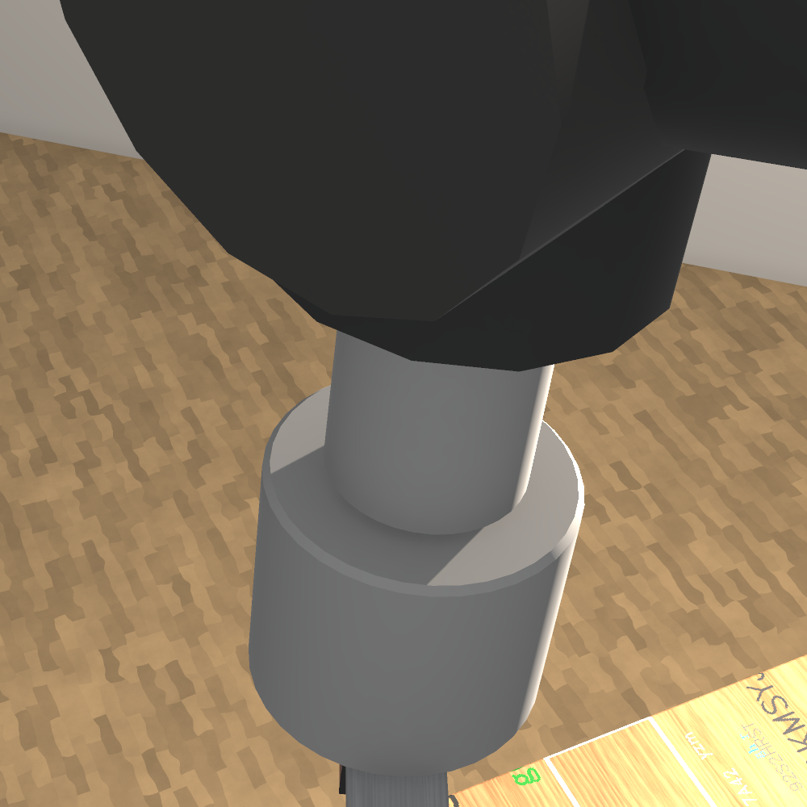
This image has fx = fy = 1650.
What's the front-to-back distance from the point at (77, 544) to the point at (61, 31), relative to the camera? In m, please. Tell me briefly.
Looks like 0.59 m.

Which one is more in the foreground, the point at (704, 274) or the point at (480, 562)? Tell me briefly.
The point at (480, 562).

How far does the camera sit from the point at (805, 193)? In m, please. Tell me briefly.
The depth is 2.49 m.

The point at (77, 544) and the point at (273, 298): distance? In m, please. Tell me briefly.
0.58 m or so.

depth of the point at (694, 242)
In m, please. Tell me briefly.
Estimated at 2.61 m.

distance from camera to the point at (273, 298)? In m, please. Tell me briefly.
The point at (273, 298) sits about 2.57 m away.

